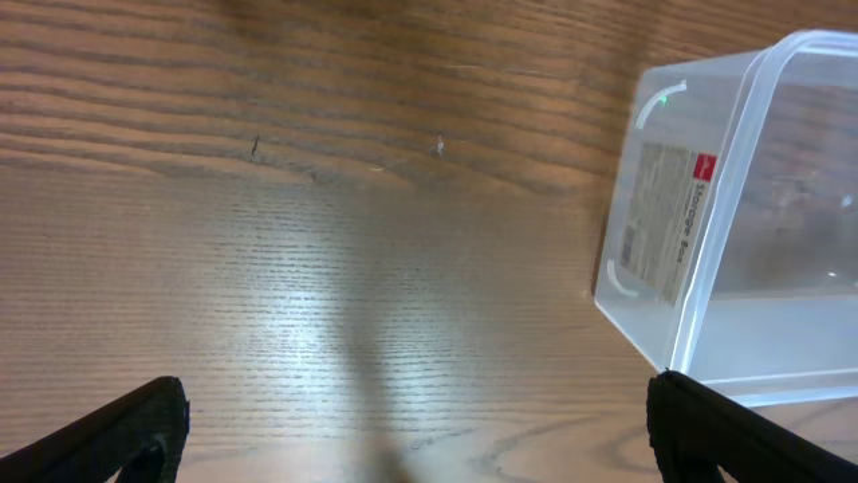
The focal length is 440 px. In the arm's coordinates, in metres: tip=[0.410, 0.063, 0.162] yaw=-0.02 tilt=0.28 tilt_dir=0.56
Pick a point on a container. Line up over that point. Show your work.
Container: pixel (728, 286)
Spot straight below the gripper: (360, 214)
Offset right in the picture: about 0.288 m
Offset up in the picture: about -0.072 m
Picture right, in the arm's axes = (cos(yaw), sin(yaw)) = (cos(-0.02), sin(-0.02)) = (1.000, -0.020)
Picture up, in the arm's axes = (-sin(yaw), cos(yaw)) = (0.020, 1.000)
Move = offset right * picture right + offset up * picture up = 0.288 * (1.000, -0.020) + (-0.072) * (0.020, 1.000) = (0.287, -0.078) m
New position = tip + move = (0.410, 0.063) + (0.287, -0.078) = (0.697, -0.015) m
Distance to move = sqrt(0.287^2 + (-0.078)^2) = 0.297 m
Lined up before the move (within 0.02 m)? 0.297 >= 0.02, so no
